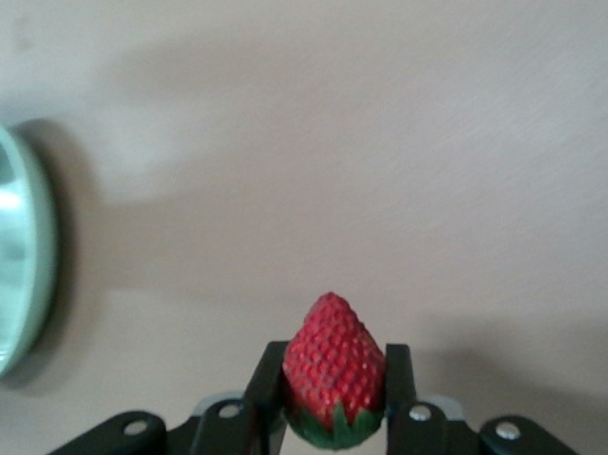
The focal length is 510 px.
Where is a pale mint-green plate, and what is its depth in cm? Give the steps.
Position in the image: (4, 233)
Edge pixels: (3, 126), (3, 372)
Apparent size = 372 - 126 = 246 px
Real size ~ 16.5 cm
Distance = focal length * real size / apparent size = 510 * 16.5 / 246 = 34.2 cm
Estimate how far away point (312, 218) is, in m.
0.246
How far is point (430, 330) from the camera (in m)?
0.212
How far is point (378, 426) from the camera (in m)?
0.134
